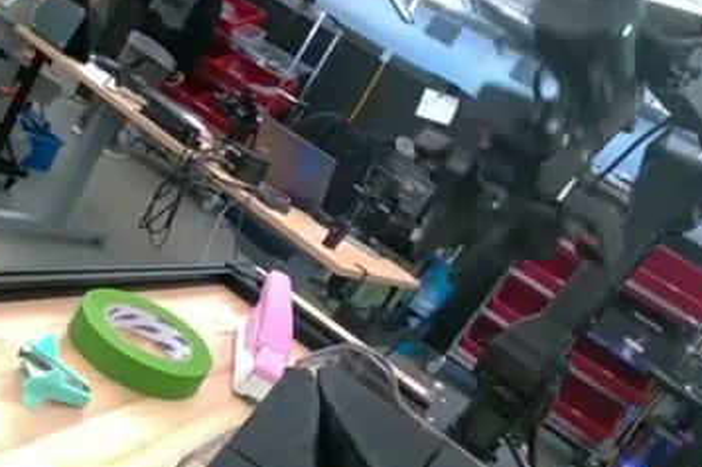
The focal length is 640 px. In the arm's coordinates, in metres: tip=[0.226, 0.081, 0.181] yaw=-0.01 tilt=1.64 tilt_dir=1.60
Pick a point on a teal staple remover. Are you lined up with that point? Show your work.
Teal staple remover: at (52, 381)
Where the gripper would land, going straight down: below the image
Gap right in the image ≈ -0.062 m
Gap up in the image ≈ 0.279 m
Image right, in the arm's axes = (cos(yaw), sin(yaw)) = (cos(-0.01), sin(-0.01)) = (1.000, -0.010)
Image up, in the arm's axes = (-sin(yaw), cos(yaw)) = (0.010, 1.000)
Move = gap right · image right + gap up · image up = -0.062 · (1.000, -0.010) + 0.279 · (0.010, 1.000) = (-0.059, 0.280) m
Goal = tip + move = (0.226, 0.081) + (-0.059, 0.280) = (0.167, 0.361) m
Length of the move = √((-0.059)² + 0.280²) = 0.286 m
Lined up (within 0.02 m)? 0.286 ≥ 0.02, so no
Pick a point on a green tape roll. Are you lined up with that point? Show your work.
Green tape roll: at (166, 375)
Where the gripper would land, going straight down: below the image
Gap right in the image ≈ 0.005 m
Gap up in the image ≈ 0.356 m
Image right, in the arm's axes = (cos(yaw), sin(yaw)) = (cos(-0.01), sin(-0.01)) = (1.000, -0.010)
Image up, in the arm's axes = (-sin(yaw), cos(yaw)) = (0.010, 1.000)
Move = gap right · image right + gap up · image up = 0.005 · (1.000, -0.010) + 0.356 · (0.010, 1.000) = (0.009, 0.356) m
Goal = tip + move = (0.226, 0.081) + (0.009, 0.356) = (0.235, 0.437) m
Length of the move = √(0.009² + 0.356²) = 0.356 m
Lined up (within 0.02 m)? 0.356 ≥ 0.02, so no
